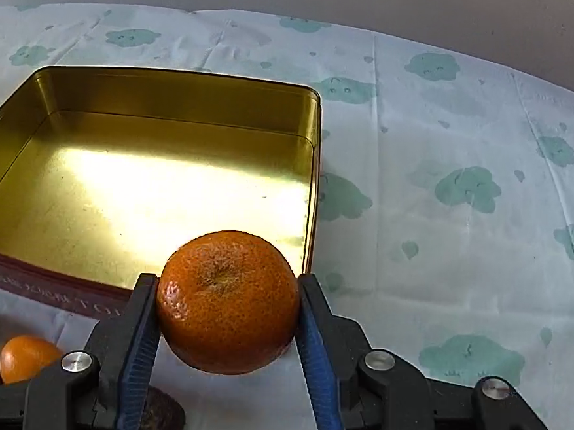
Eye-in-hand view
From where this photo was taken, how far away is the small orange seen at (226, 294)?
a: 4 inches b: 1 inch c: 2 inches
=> a: 4 inches
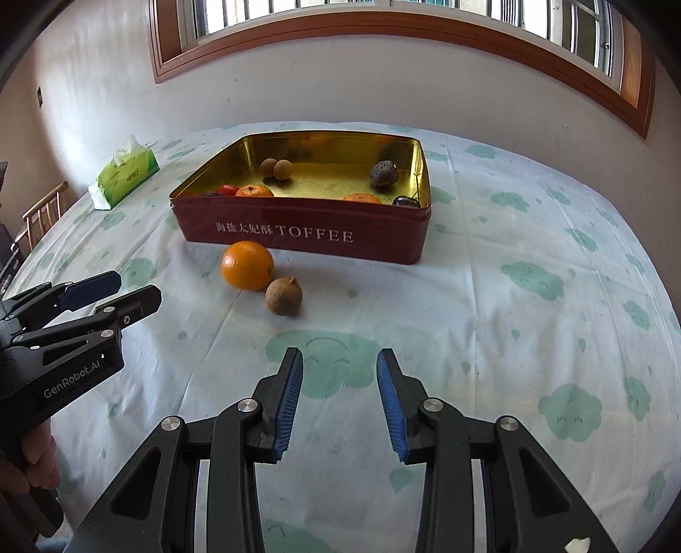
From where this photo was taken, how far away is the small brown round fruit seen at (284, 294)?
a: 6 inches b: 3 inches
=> a: 6 inches
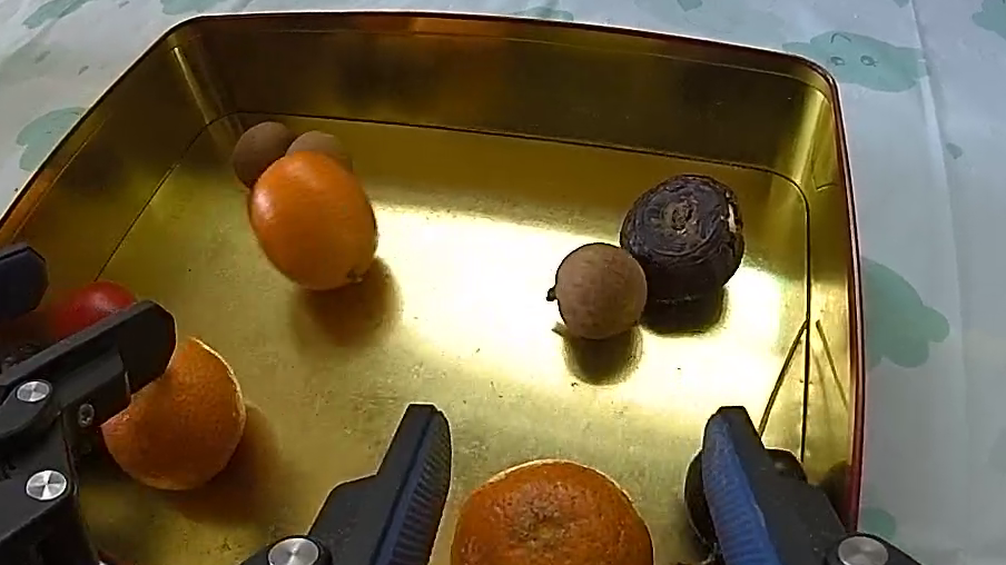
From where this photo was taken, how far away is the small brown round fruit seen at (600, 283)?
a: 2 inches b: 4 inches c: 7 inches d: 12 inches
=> c: 7 inches
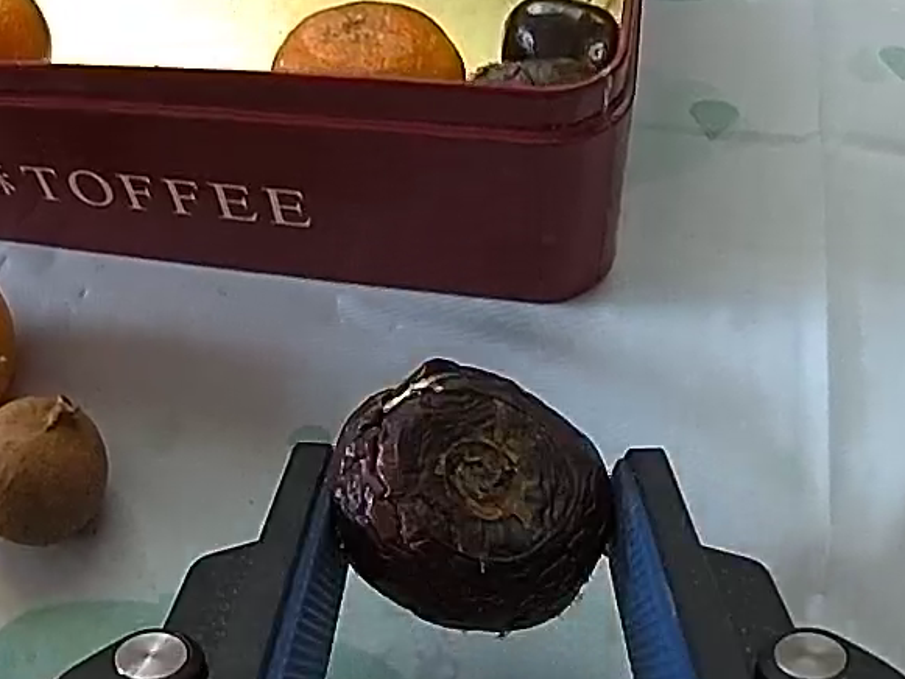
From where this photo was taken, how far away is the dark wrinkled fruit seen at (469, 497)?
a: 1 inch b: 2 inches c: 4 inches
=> c: 4 inches
